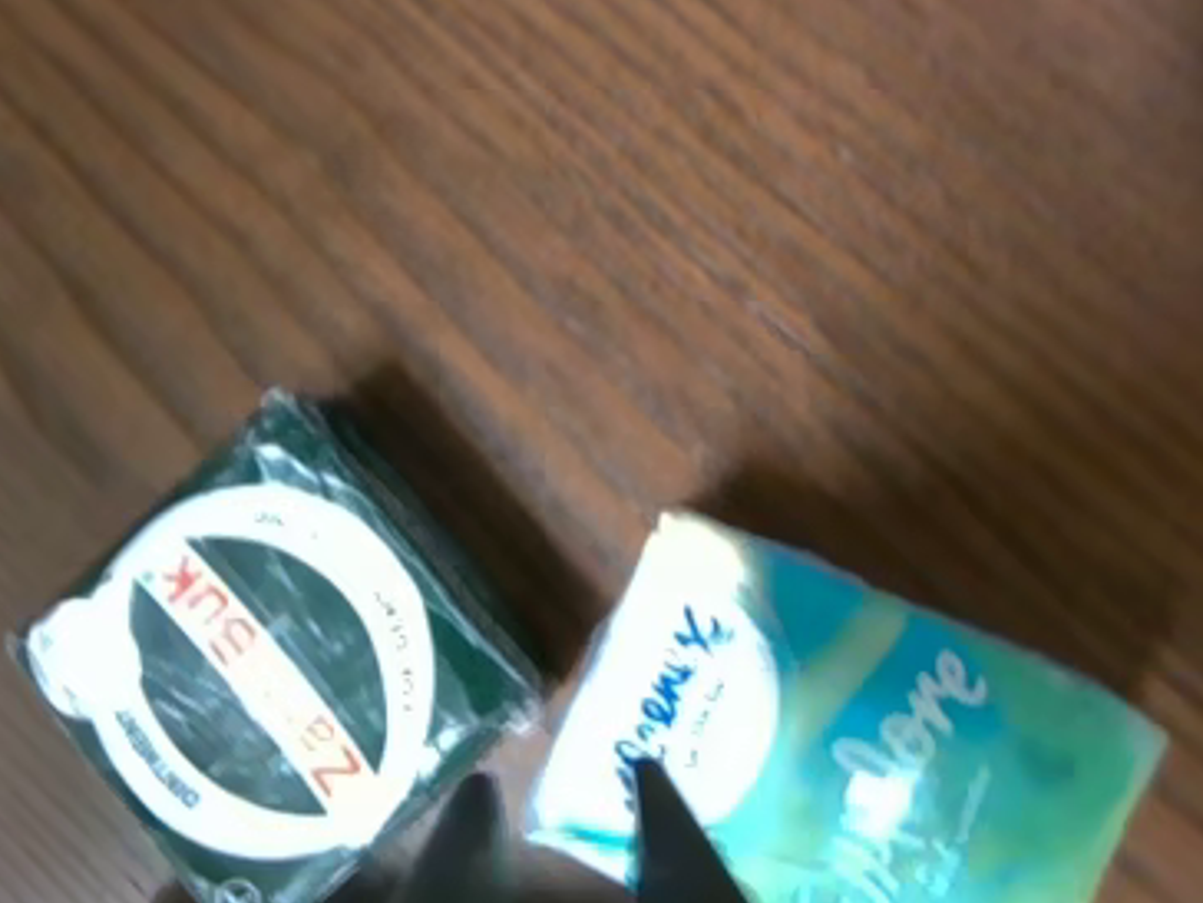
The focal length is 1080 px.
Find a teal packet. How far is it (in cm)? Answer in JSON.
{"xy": [910, 772], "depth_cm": 14.0}
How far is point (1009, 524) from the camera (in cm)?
17.0
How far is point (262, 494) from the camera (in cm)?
16.1
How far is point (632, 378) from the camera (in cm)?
17.9
